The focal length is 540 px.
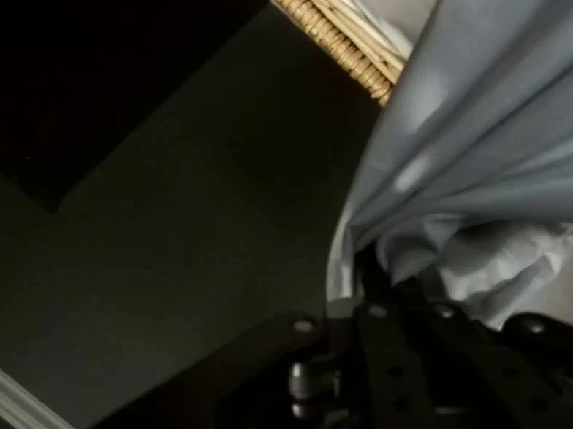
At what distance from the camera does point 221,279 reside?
1.65 m

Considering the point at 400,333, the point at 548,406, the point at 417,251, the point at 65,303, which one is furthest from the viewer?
the point at 65,303

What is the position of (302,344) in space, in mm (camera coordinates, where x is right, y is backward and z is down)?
(3, -114, 28)

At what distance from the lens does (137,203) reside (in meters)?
1.65

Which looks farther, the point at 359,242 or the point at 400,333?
the point at 359,242

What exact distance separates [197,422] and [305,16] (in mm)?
325

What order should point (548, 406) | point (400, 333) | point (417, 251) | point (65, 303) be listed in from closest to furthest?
1. point (548, 406)
2. point (400, 333)
3. point (417, 251)
4. point (65, 303)

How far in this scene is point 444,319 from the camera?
0.407ft

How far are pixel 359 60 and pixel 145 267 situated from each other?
135.9 centimetres

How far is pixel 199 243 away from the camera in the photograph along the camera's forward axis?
1659mm

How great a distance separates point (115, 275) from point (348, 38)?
1373 millimetres

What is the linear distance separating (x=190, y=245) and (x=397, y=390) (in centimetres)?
159.3

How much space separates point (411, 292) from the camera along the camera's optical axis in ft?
0.46

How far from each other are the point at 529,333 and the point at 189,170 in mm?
1636

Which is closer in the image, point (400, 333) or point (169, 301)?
point (400, 333)

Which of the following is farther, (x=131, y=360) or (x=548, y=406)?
(x=131, y=360)

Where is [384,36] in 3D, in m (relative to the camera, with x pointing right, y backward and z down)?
(0.063, -0.350, -0.115)

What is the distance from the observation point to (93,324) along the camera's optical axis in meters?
1.54

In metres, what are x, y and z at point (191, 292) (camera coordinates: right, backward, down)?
(-0.290, -1.618, 0.239)

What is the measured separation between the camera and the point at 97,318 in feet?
5.08

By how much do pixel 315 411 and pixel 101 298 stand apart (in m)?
1.55

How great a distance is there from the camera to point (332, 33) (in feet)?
1.19

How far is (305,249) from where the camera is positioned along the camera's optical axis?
172.0cm
